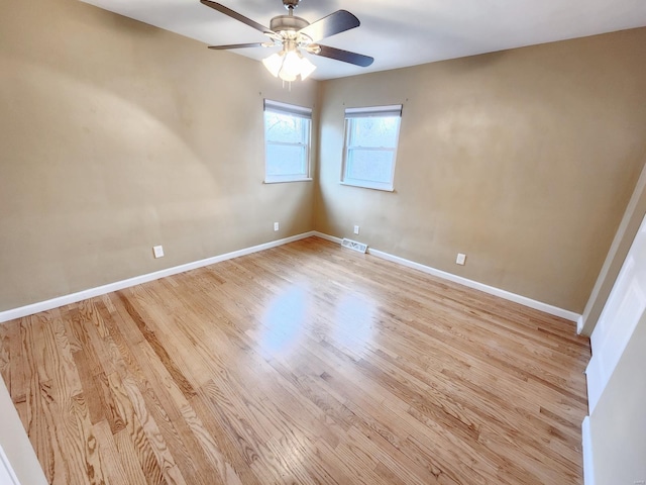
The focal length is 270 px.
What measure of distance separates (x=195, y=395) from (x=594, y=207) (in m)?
3.26

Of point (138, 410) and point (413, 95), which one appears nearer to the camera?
point (138, 410)

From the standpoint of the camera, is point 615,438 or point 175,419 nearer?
point 615,438

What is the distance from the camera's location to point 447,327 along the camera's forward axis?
2.33 metres

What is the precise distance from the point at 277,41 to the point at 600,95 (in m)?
2.44

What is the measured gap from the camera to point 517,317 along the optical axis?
2504 millimetres

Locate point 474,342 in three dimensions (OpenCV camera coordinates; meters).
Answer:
(1.21, 0.79, 2.17)

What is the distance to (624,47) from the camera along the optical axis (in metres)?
1.95

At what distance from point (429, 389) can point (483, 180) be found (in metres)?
2.09

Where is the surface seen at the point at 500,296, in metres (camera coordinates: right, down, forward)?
(1.85, 0.56, 2.85)

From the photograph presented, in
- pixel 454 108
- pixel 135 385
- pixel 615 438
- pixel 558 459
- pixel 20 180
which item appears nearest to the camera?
pixel 615 438

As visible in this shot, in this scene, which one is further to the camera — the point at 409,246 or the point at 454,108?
the point at 409,246

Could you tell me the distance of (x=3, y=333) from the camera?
1996 millimetres

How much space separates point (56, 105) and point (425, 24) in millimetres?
2822

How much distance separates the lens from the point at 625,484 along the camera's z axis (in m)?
0.96

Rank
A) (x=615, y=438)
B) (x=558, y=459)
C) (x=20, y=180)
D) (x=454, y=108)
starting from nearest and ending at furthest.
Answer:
(x=615, y=438)
(x=558, y=459)
(x=20, y=180)
(x=454, y=108)

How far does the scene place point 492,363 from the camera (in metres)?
1.96

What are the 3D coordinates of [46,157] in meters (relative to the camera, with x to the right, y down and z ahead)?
(-2.10, -0.65, 2.07)

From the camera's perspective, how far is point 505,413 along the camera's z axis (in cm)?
158

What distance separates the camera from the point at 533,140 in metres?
2.41

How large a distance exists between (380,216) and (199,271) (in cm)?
235

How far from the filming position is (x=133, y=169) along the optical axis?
250 cm

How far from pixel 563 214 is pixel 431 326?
59.6 inches
